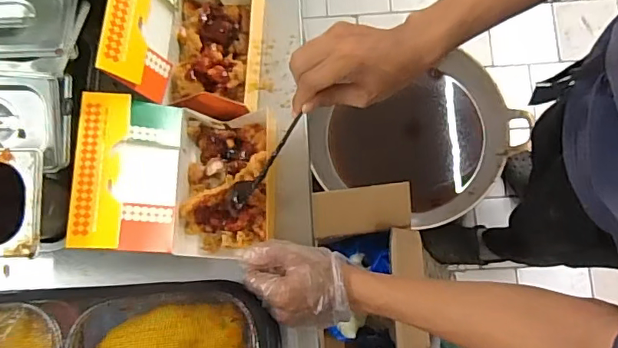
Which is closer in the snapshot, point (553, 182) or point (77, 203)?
point (77, 203)

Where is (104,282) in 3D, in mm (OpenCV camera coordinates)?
(-312, 166, 776)

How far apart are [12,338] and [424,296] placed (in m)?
0.466

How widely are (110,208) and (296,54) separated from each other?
26.4 cm

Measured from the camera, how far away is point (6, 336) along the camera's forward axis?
0.581 meters

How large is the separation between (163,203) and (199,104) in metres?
0.136

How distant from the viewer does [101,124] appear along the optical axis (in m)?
0.580

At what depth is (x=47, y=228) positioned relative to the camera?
59.5cm

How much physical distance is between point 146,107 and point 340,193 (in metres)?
0.688

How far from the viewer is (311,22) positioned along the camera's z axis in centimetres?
167.3

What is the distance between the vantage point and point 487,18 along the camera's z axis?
18.52 inches

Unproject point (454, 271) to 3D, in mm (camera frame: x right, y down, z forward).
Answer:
(424, 285, 1453)

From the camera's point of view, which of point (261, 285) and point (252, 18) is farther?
point (252, 18)

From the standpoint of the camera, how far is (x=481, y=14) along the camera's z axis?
46.9 cm

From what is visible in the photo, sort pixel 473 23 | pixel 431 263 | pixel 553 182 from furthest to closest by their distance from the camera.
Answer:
1. pixel 431 263
2. pixel 553 182
3. pixel 473 23

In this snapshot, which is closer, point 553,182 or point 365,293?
point 365,293

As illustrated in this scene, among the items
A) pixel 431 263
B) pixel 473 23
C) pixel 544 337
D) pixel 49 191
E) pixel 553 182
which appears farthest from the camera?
pixel 431 263

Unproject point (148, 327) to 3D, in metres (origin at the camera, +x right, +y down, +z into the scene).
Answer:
(-0.180, 0.173, 0.567)

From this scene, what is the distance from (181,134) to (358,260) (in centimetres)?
85.7

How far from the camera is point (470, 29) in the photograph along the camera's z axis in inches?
18.80

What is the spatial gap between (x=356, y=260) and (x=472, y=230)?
363mm

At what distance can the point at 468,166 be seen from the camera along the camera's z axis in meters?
1.426

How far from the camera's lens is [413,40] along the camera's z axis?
1.598 feet
